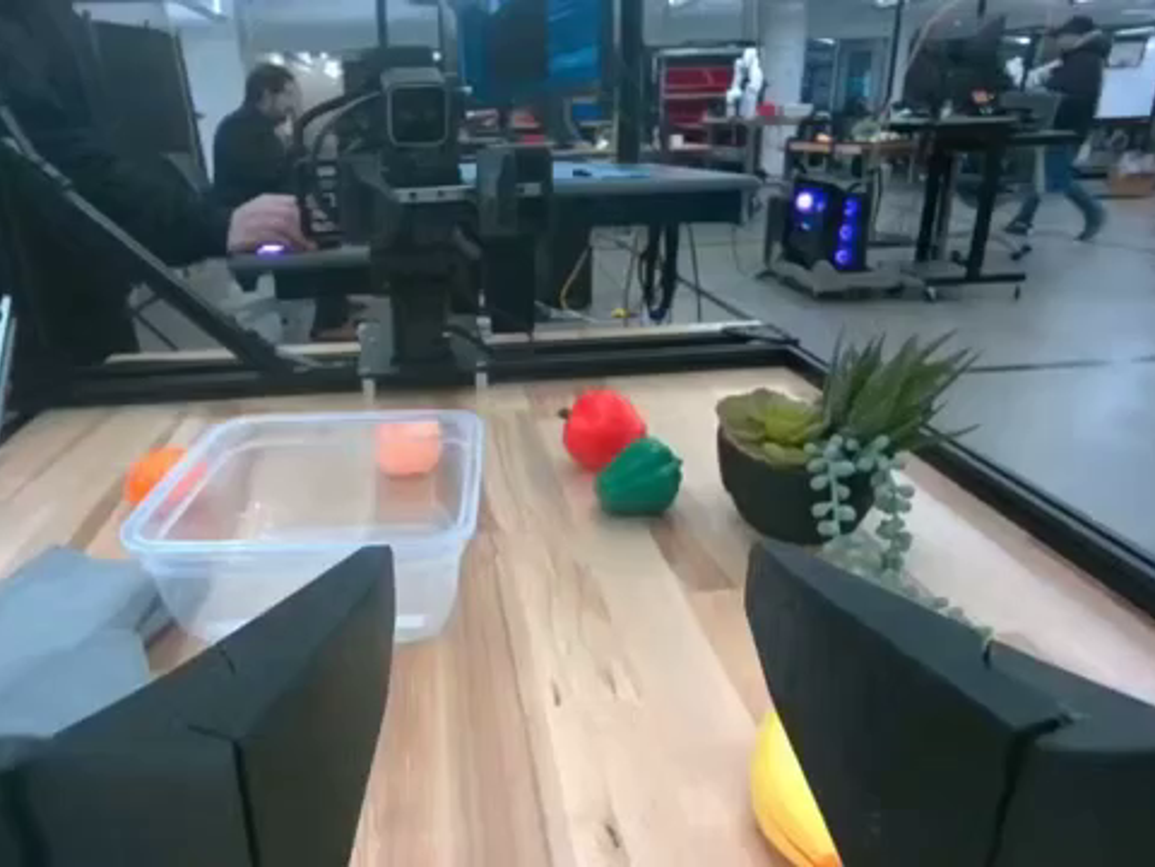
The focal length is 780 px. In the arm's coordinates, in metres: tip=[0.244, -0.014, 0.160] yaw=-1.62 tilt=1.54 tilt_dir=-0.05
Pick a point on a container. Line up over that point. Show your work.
Container: pixel (280, 497)
Spot straight below the gripper: below the image
Offset right in the image ≈ -0.152 m
Offset up in the image ≈ 0.372 m
Image right, in the arm's axes = (cos(yaw), sin(yaw)) = (cos(-1.62), sin(-1.62)) = (-0.049, -0.999)
Image up, in the arm's axes = (-sin(yaw), cos(yaw)) = (0.999, -0.049)
Move = offset right × image right + offset up × image up = -0.152 × (-0.049, -0.999) + 0.372 × (0.999, -0.049) = (0.379, 0.134) m
Goal = tip + move = (0.244, -0.014) + (0.379, 0.134) = (0.623, 0.120) m
Length of the move = √(0.379² + 0.134²) = 0.402 m
Lined up before moving (within 0.02 m)? 0.402 ≥ 0.02, so no
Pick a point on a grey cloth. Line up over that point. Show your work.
Grey cloth: pixel (32, 658)
Spot straight below the gripper: below the image
Offset right in the image ≈ -0.205 m
Offset up in the image ≈ 0.174 m
Image right, in the arm's axes = (cos(yaw), sin(yaw)) = (cos(-1.62), sin(-1.62)) = (-0.049, -0.999)
Image up, in the arm's axes = (-sin(yaw), cos(yaw)) = (0.999, -0.049)
Move = offset right × image right + offset up × image up = -0.205 × (-0.049, -0.999) + 0.174 × (0.999, -0.049) = (0.184, 0.196) m
Goal = tip + move = (0.244, -0.014) + (0.184, 0.196) = (0.428, 0.182) m
Length of the move = √(0.184² + 0.196²) = 0.269 m
Lined up before moving (within 0.02 m)? 0.269 ≥ 0.02, so no
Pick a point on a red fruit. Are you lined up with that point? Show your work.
Red fruit: pixel (605, 425)
Spot straight below the gripper: below the image
Offset right in the image ≈ 0.067 m
Offset up in the image ≈ 0.419 m
Image right, in the arm's axes = (cos(yaw), sin(yaw)) = (cos(-1.62), sin(-1.62)) = (-0.049, -0.999)
Image up, in the arm's axes = (-sin(yaw), cos(yaw)) = (0.999, -0.049)
Move = offset right × image right + offset up × image up = 0.067 × (-0.049, -0.999) + 0.419 × (0.999, -0.049) = (0.415, -0.087) m
Goal = tip + move = (0.244, -0.014) + (0.415, -0.087) = (0.659, -0.101) m
Length of the move = √(0.415² + (-0.087)²) = 0.424 m
Lined up (within 0.02 m)? 0.424 ≥ 0.02, so no
